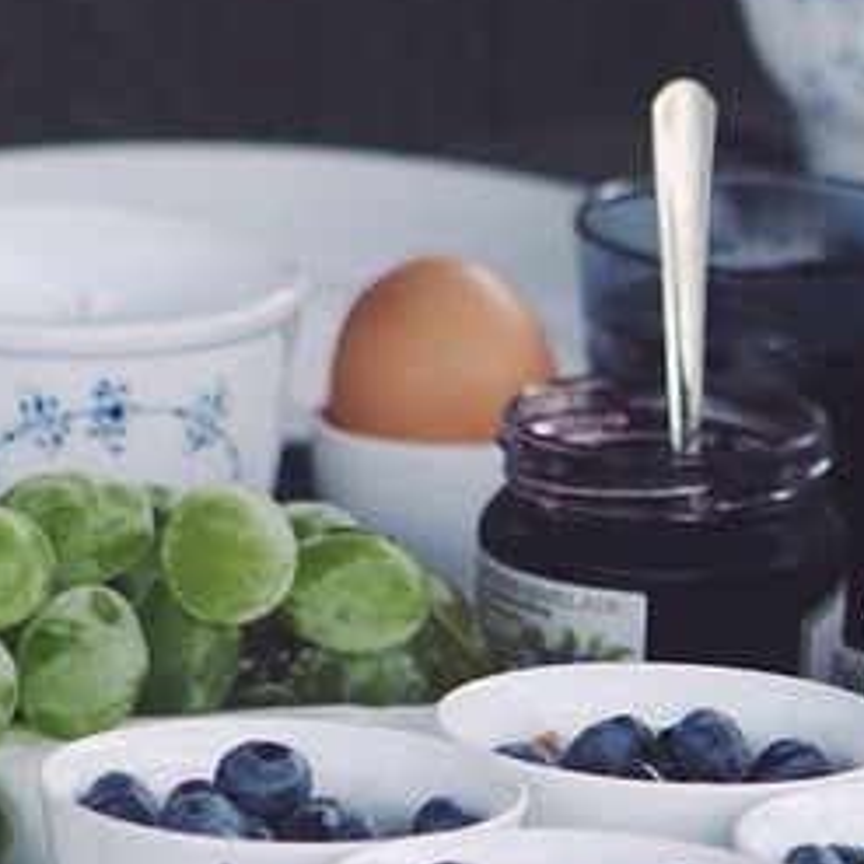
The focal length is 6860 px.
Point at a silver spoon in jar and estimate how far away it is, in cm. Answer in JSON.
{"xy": [683, 250], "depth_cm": 137.4}
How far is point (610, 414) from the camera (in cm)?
137.6
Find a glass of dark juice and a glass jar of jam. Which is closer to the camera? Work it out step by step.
Glass of dark juice: pixel (802, 327), depth ≈ 147.2 cm
Glass jar of jam: pixel (662, 533), depth ≈ 133.0 cm
Depths: 133.0 < 147.2
Closer to the camera: glass jar of jam
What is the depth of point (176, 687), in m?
1.289
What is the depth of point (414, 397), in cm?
147.8
